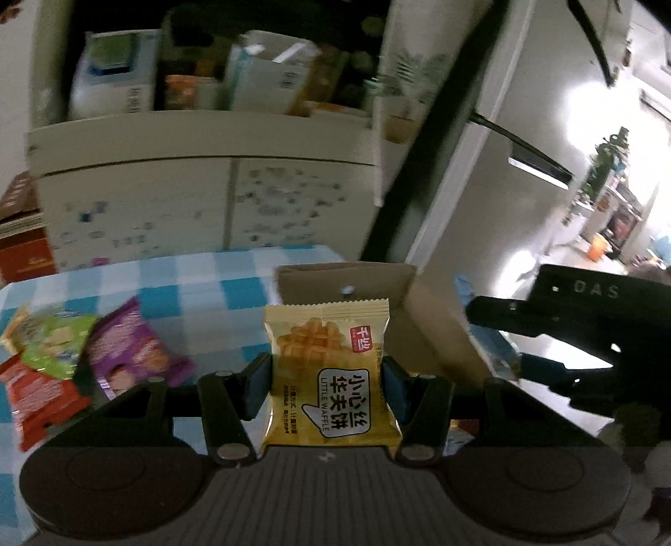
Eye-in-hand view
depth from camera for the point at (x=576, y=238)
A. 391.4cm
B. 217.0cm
B
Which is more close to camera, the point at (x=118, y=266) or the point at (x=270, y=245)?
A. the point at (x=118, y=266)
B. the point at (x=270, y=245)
A
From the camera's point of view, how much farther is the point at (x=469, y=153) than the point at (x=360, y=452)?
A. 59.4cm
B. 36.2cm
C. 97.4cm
B
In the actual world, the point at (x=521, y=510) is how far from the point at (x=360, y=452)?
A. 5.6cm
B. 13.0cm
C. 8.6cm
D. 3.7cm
D
